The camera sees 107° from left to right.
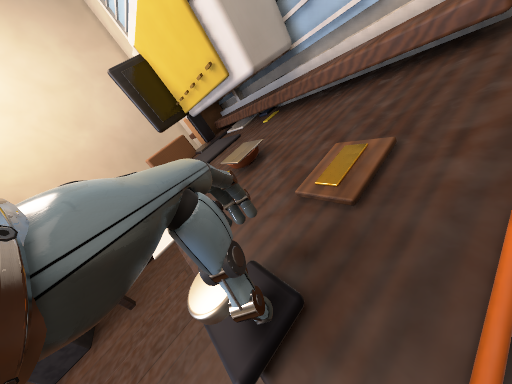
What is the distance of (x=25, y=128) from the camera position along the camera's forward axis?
1.561 meters

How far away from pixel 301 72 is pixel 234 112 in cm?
45.9

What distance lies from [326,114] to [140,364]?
172.0cm

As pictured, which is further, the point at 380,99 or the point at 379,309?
the point at 380,99

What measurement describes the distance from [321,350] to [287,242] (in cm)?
11.9

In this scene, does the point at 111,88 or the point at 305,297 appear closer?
the point at 305,297

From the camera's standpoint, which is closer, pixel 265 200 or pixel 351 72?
pixel 265 200

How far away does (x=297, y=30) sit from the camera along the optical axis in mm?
666

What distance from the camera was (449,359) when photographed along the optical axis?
0.376 feet

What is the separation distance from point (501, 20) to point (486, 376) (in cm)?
67.7

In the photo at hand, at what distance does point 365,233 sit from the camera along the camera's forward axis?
204 mm

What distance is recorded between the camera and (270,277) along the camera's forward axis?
8.10 inches

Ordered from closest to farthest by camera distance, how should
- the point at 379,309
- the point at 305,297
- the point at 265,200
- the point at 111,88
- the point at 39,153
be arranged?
1. the point at 379,309
2. the point at 305,297
3. the point at 265,200
4. the point at 39,153
5. the point at 111,88

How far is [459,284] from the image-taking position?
0.137m

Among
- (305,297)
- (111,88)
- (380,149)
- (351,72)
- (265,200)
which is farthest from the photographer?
(111,88)

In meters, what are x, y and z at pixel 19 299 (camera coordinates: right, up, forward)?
(-0.047, -0.021, 0.038)

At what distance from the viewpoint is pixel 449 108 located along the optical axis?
0.282 metres

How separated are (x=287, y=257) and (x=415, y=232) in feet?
0.434

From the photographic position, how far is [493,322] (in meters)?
0.110

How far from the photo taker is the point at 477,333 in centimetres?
11.6

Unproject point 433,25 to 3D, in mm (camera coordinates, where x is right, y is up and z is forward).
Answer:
(359, 337, 384)

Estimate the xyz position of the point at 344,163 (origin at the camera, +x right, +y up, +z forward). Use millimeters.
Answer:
(135, 43, 289)

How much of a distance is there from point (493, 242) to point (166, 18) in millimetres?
971
